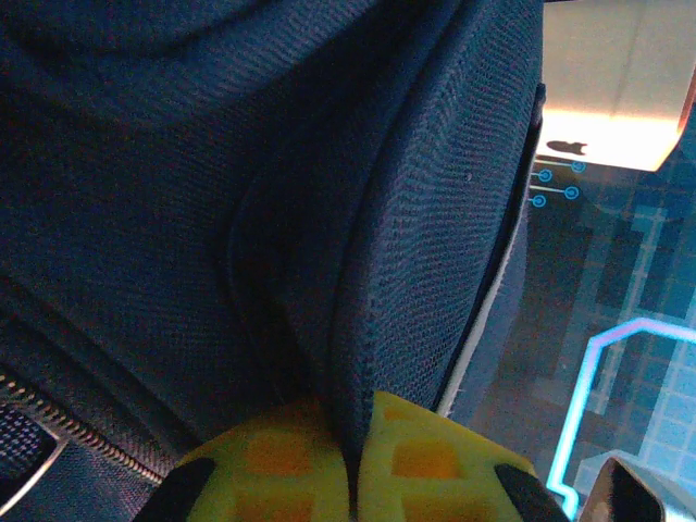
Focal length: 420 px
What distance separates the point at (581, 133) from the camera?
About 15.9 inches.
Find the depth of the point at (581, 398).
About 24.2 inches.
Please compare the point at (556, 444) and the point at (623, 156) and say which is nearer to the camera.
The point at (623, 156).
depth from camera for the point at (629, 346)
About 22.8 inches.
